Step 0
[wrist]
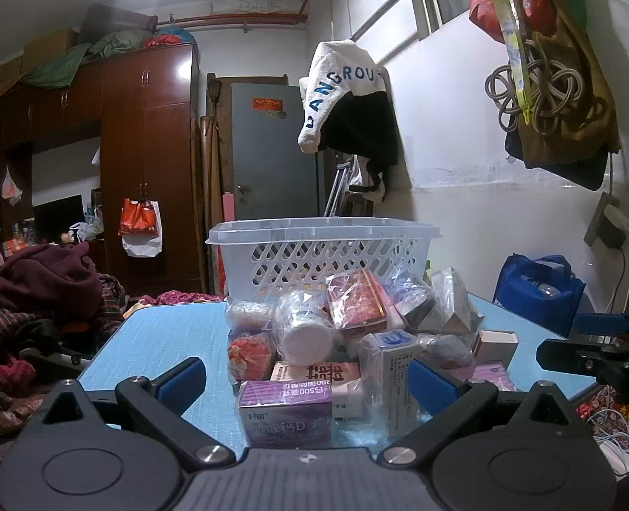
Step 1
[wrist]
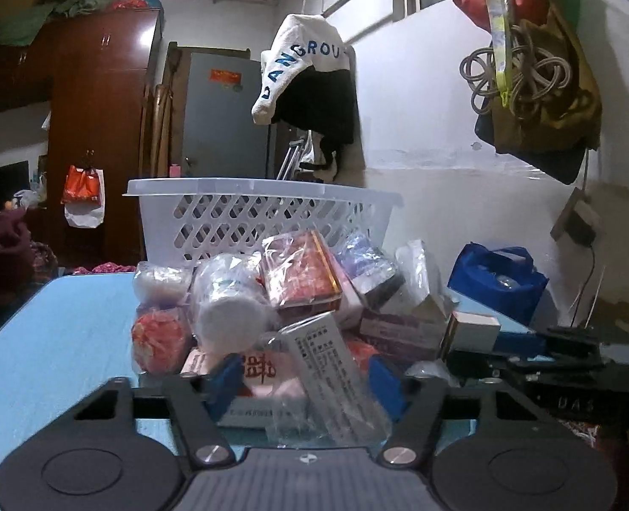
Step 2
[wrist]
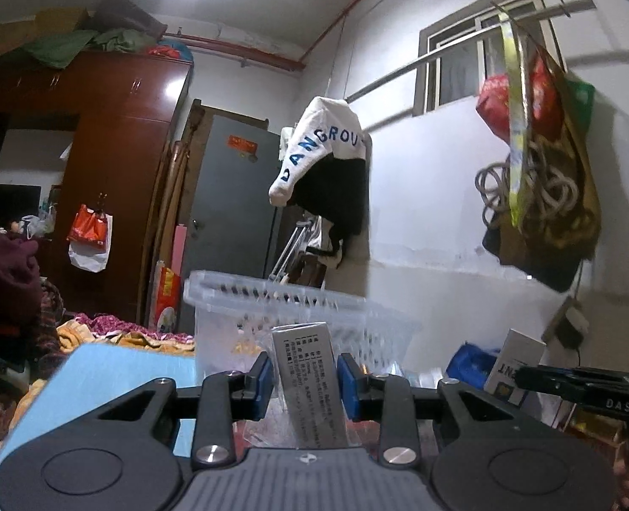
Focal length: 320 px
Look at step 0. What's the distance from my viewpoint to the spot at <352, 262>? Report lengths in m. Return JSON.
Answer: {"result_m": 0.36}
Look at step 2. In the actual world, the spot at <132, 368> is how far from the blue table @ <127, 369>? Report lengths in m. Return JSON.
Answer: {"result_m": 0.01}
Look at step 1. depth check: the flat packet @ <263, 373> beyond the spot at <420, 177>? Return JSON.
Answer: {"result": false}
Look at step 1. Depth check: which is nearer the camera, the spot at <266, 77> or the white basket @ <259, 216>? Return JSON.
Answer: {"result": "white basket @ <259, 216>"}
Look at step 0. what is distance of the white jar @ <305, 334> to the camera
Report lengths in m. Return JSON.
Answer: {"result_m": 0.23}
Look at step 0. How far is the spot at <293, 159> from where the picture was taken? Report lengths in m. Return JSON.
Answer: {"result_m": 2.80}
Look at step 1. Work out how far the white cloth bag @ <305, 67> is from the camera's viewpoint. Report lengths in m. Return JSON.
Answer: {"result_m": 1.17}
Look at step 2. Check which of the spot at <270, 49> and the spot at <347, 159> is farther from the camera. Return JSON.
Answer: {"result": "spot at <270, 49>"}
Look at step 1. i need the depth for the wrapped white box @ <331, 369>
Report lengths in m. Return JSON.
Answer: {"result_m": 0.14}
